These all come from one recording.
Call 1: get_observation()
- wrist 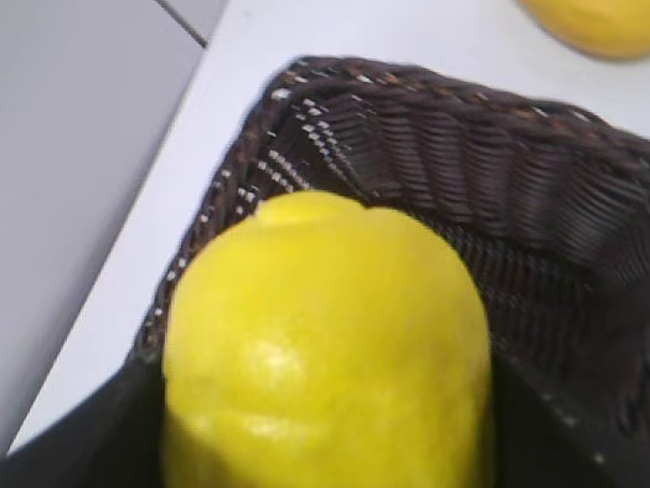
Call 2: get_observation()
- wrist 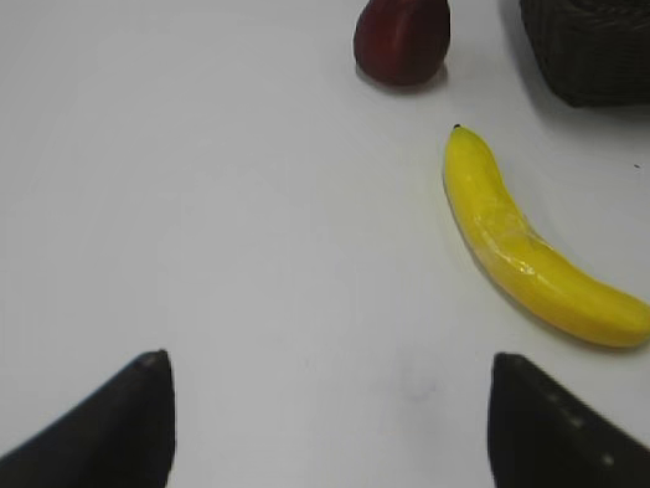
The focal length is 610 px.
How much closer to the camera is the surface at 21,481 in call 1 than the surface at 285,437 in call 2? 27.5 cm
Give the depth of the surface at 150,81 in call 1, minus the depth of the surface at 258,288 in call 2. 8.3 cm
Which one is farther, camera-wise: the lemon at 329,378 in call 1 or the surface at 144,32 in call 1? The surface at 144,32 in call 1
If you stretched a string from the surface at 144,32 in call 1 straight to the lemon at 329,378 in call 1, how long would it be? 45.4 cm
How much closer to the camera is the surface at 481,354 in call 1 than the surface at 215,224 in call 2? 33.0 cm
